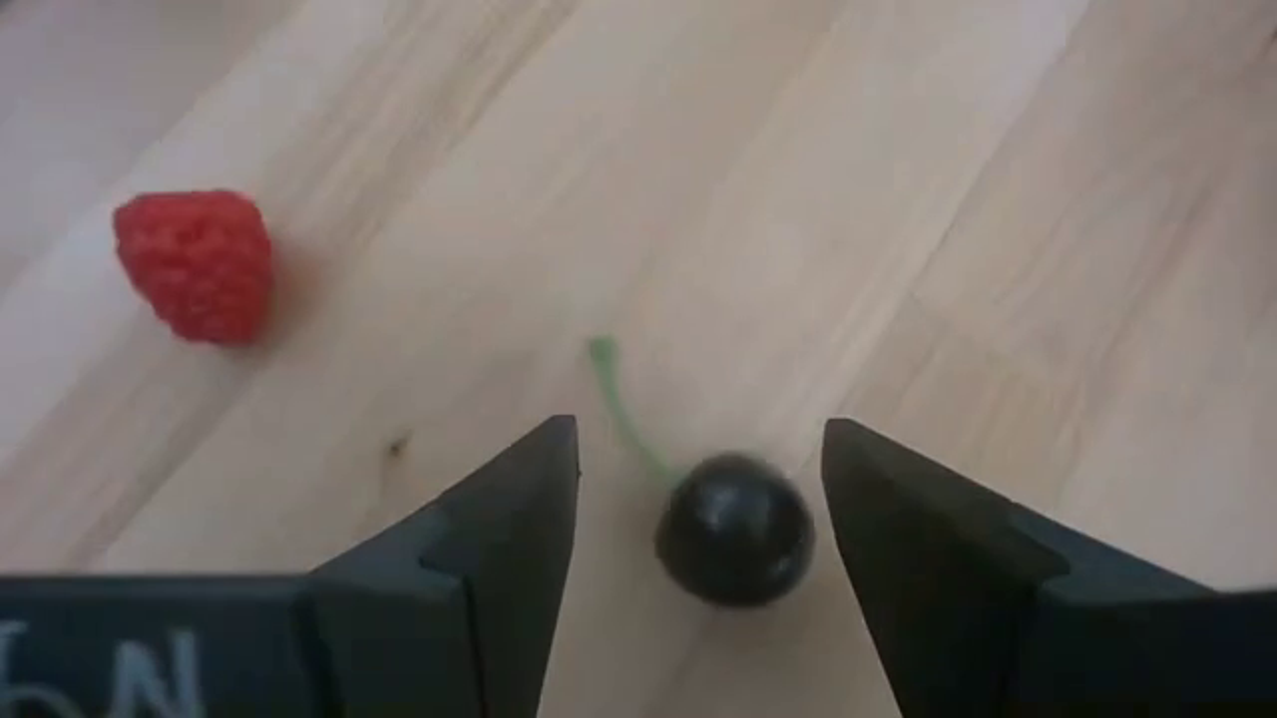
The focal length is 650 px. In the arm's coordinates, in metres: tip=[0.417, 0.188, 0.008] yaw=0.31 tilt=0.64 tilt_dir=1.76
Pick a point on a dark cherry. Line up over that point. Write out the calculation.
Dark cherry: pixel (737, 529)
Going straight down, the gripper lands at: (691, 471)
Error right in the image ≈ 0.007 m
Error up in the image ≈ -0.011 m
Image right, in the arm's axes = (cos(yaw), sin(yaw)) = (cos(0.31), sin(0.31)) = (0.952, 0.305)
Image up, in the arm's axes = (-sin(yaw), cos(yaw)) = (-0.305, 0.952)
Move = error right · image right + error up · image up = 0.007 · (0.952, 0.305) + (-0.011) · (-0.305, 0.952) = (0.010, -0.008) m
Target = tip + move = (0.417, 0.188) + (0.010, -0.008) = (0.427, 0.180) m
Length of the move = √(0.010² + (-0.008)²) = 0.013 m
Lined up already (within 0.02 m)? 0.013 < 0.02, so yes
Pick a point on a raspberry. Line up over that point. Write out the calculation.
Raspberry: pixel (194, 264)
Going straight down, the gripper lands at: (691, 471)
Error right in the image ≈ -0.084 m
Error up in the image ≈ 0.031 m
Image right, in the arm's axes = (cos(yaw), sin(yaw)) = (cos(0.31), sin(0.31)) = (0.952, 0.305)
Image up, in the arm's axes = (-sin(yaw), cos(yaw)) = (-0.305, 0.952)
Move = error right · image right + error up · image up = -0.084 · (0.952, 0.305) + 0.031 · (-0.305, 0.952) = (-0.089, 0.004) m
Target = tip + move = (0.417, 0.188) + (-0.089, 0.004) = (0.328, 0.192) m
Length of the move = √((-0.089)² + 0.004²) = 0.089 m
Lined up already (within 0.02 m)? 0.089 ≥ 0.02, so no
